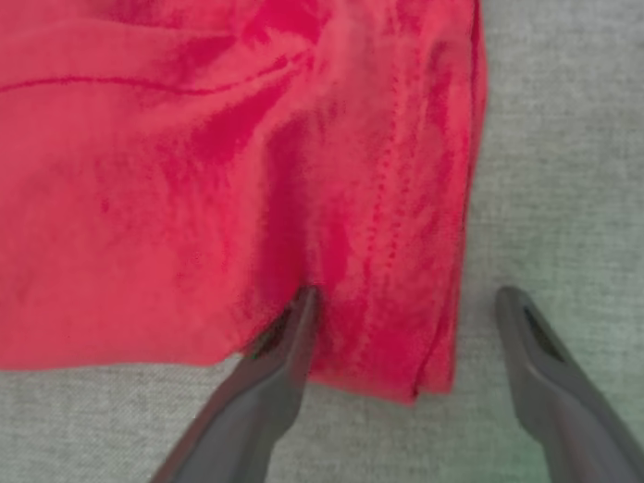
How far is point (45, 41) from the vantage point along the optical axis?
11.1cm

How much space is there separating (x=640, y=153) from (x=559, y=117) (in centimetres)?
1.9

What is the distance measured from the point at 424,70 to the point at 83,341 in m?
0.094

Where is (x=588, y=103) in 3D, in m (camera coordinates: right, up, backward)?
(0.057, 0.030, -0.091)

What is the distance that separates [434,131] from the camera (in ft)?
0.300

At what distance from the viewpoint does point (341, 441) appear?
9.8cm

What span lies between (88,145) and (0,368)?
5.4 centimetres

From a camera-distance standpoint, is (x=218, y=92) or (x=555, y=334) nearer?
(x=555, y=334)

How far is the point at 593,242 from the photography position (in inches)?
3.47

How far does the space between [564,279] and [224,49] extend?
3.48 inches

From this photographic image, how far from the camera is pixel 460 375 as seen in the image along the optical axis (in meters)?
0.093

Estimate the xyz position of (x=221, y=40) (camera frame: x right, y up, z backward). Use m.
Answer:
(-0.021, 0.043, -0.104)

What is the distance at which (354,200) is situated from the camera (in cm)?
9.4

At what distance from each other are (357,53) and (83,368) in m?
0.092

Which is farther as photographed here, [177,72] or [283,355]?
[177,72]

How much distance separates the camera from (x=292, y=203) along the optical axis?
95 mm

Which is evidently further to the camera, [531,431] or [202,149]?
[202,149]

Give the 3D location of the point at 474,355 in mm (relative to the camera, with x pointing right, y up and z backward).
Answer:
(32, -25, -92)

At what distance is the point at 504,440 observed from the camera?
3.54 inches

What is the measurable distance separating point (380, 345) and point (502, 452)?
36mm

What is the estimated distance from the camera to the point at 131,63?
0.346 feet
